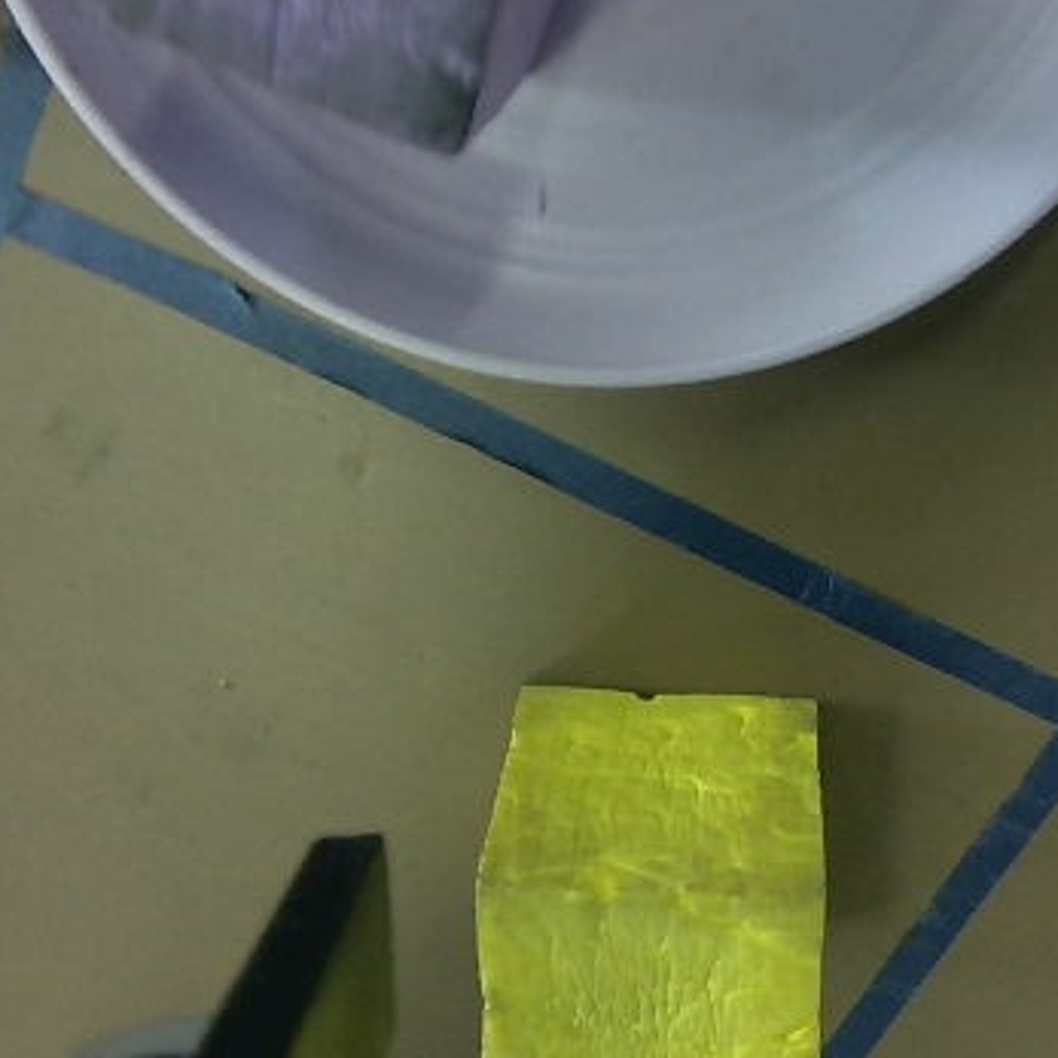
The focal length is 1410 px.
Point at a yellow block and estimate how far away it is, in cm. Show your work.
Position in the image: (654, 867)
Edge pixels: (480, 885), (821, 885)
Size in pixels = 821 - 480 = 341 px
Actual size ≈ 5.8 cm
Distance from the camera = focal length × actual size / size in pixels = 1410 × 5.8 / 341 = 24.0 cm
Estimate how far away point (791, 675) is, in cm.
29.0
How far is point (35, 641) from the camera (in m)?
0.295
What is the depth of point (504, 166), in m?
0.252
